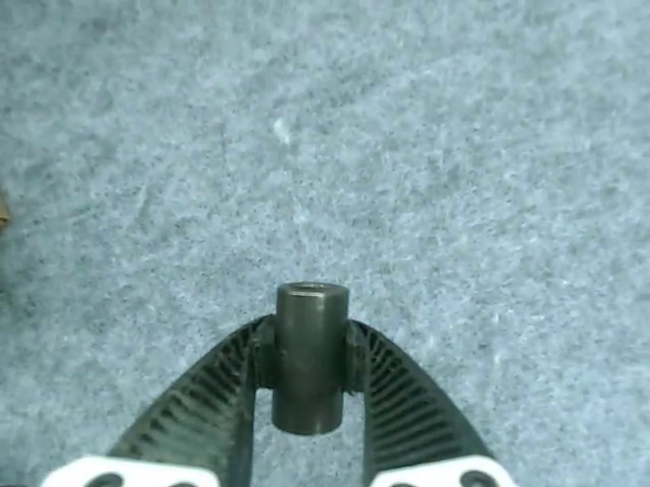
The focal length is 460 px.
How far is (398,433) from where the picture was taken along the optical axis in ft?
0.280

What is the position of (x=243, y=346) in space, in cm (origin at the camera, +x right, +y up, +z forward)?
(-2.3, -2.5, 11.2)

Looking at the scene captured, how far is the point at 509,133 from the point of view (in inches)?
6.04

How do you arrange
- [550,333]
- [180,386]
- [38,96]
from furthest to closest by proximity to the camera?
[38,96] > [550,333] > [180,386]

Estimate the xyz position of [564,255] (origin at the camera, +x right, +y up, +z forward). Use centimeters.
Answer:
(7.4, -0.4, 15.0)

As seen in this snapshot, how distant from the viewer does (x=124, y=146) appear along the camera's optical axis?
16.7 cm

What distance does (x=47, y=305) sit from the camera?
0.168m

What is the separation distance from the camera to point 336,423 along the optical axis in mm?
118

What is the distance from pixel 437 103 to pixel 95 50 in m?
0.126

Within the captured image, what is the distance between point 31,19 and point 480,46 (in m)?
0.166

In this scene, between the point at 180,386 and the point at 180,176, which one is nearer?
the point at 180,386

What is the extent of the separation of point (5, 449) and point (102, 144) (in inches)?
4.69

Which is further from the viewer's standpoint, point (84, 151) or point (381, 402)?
point (84, 151)

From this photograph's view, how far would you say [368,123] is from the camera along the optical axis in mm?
158

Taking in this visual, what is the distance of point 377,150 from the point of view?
158 mm

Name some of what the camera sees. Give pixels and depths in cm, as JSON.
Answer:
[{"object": "dark sleeve", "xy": [310, 390], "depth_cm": 11.4}]

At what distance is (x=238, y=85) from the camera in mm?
163
